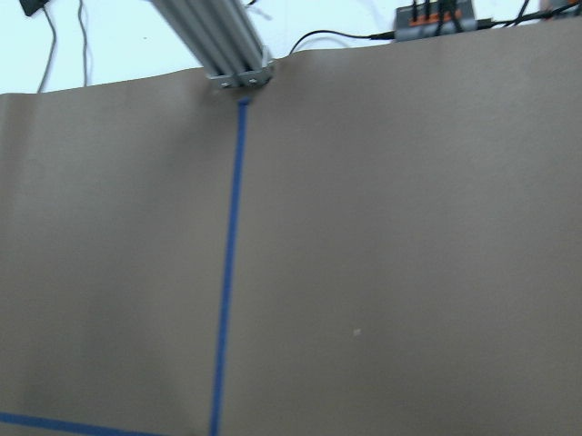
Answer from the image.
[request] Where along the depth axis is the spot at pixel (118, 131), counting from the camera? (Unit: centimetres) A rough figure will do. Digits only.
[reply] 54
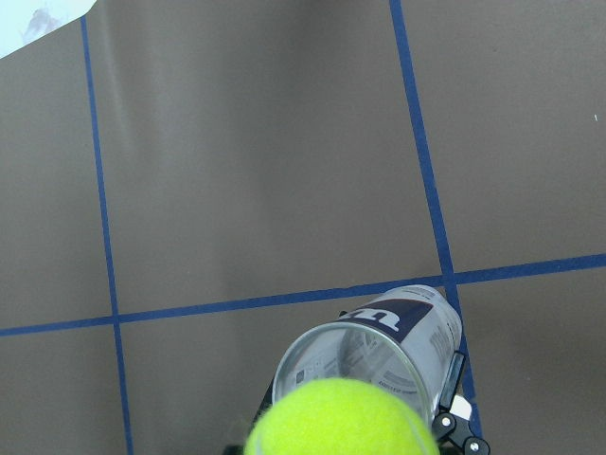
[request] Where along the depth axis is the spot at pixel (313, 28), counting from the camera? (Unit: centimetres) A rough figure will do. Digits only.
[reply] 44
